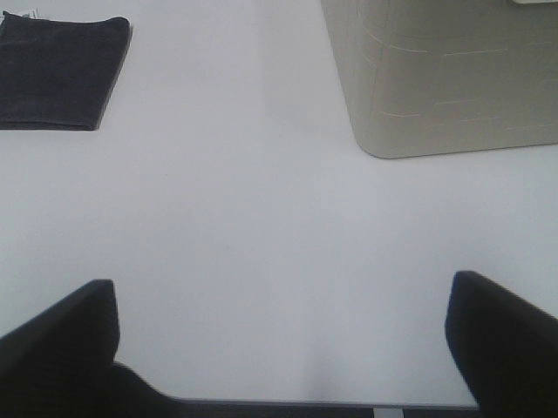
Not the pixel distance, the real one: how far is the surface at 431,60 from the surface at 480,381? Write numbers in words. two hundred sixty millimetres
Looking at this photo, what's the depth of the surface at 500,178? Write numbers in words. four hundred twelve millimetres
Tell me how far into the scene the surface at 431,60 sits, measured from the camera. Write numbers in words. three hundred fifteen millimetres
